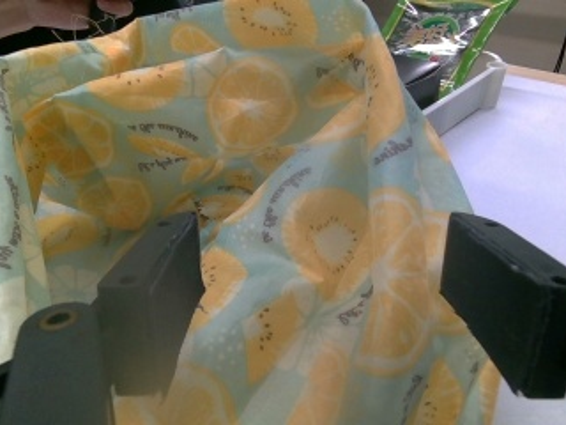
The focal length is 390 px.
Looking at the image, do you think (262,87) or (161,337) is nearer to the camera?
(161,337)

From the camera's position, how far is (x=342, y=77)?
7.05 inches

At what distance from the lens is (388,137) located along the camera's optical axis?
0.406ft

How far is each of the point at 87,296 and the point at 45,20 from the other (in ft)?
0.995

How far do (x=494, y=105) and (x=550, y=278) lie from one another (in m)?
0.324

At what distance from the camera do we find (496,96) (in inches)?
13.02

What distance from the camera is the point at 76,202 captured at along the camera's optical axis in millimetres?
224

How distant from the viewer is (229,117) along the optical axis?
7.85 inches

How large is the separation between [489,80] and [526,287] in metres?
0.310

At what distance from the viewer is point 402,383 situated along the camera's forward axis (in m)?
0.108

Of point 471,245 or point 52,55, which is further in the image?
point 52,55

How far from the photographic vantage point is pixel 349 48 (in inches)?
6.80

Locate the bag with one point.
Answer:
(267, 177)

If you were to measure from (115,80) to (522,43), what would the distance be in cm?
149.8

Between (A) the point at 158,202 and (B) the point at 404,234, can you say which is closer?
(B) the point at 404,234

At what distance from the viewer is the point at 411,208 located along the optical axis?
0.353ft

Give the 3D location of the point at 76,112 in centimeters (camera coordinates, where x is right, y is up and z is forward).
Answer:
(-10.0, 4.9, 18.8)

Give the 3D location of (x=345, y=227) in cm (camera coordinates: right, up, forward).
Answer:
(2.5, -0.6, 15.1)
